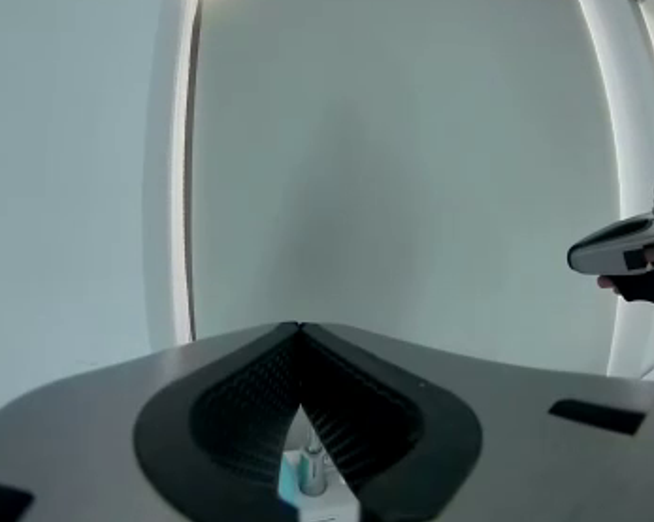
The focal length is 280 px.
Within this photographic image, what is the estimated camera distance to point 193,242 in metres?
0.562

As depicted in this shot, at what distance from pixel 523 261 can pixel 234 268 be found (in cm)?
77.4

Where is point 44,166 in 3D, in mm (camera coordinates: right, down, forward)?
(-483, -128, 338)

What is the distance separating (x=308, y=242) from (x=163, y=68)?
454 mm

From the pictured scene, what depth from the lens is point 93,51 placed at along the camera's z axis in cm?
31.3

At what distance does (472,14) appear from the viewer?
0.601m

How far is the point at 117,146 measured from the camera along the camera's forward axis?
14.19 inches

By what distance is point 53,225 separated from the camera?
0.361 m

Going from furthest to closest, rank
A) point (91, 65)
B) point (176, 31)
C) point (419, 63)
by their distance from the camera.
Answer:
point (419, 63), point (176, 31), point (91, 65)

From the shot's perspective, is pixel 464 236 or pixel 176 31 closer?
pixel 176 31

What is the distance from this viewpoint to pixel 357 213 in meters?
0.623

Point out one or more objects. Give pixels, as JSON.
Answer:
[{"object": "teal bottle", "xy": [289, 468]}]

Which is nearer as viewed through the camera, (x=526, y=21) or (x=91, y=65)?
(x=91, y=65)

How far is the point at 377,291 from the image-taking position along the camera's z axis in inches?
26.15

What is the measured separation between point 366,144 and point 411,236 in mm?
240

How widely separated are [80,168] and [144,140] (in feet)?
0.411

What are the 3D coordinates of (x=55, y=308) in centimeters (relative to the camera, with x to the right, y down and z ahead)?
(-45.8, 11.2, 38.5)

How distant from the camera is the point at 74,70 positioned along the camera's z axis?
0.313m
